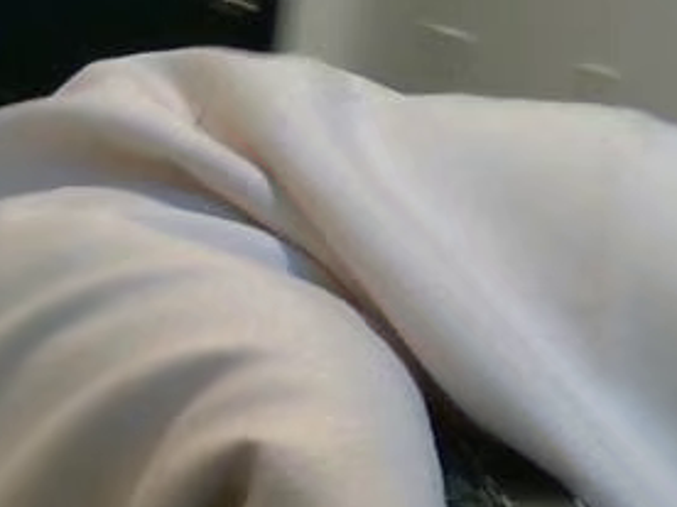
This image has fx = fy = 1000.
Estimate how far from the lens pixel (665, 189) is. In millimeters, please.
Approximately 100 mm.
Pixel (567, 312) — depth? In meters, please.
Looks like 0.087 m.
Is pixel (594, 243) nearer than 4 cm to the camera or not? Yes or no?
no
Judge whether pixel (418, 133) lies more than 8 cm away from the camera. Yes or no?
yes
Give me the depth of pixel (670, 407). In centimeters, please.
Its depth is about 7.7 cm.
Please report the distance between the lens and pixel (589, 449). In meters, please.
Approximately 0.072 m.
